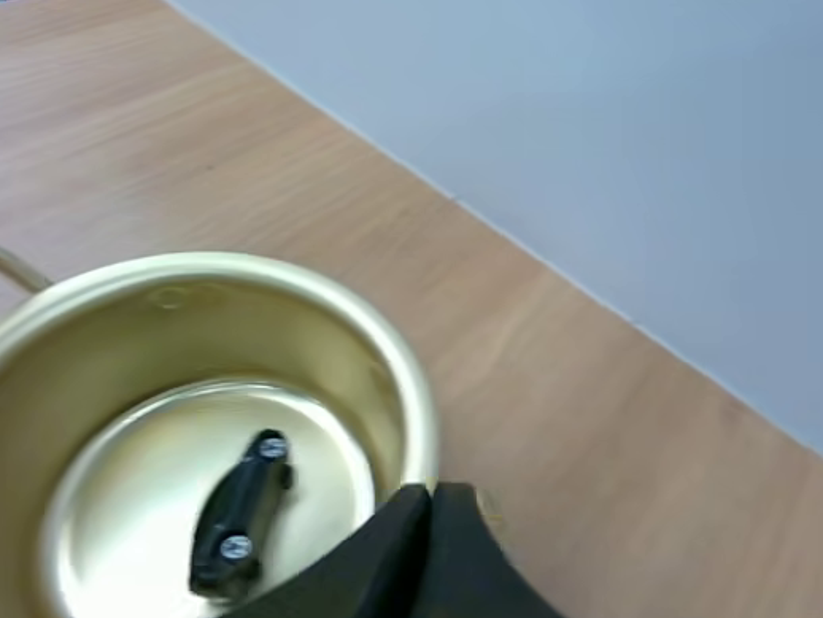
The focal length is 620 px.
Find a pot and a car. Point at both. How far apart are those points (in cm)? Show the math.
Pot: pixel (391, 374), depth ≈ 22.1 cm
Car: pixel (243, 512), depth ≈ 23.2 cm
Offset in the image plane ≈ 7.9 cm
Depth offset = 23.2 - 22.1 = 1.1 cm
Straight-line distance = sqrt(offset in the image plane^2 + depth offset^2) = sqrt(7.9^2 + 1.1^2) = 8.0 cm
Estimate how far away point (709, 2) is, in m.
0.23
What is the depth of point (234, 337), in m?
0.25
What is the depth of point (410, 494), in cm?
11.1
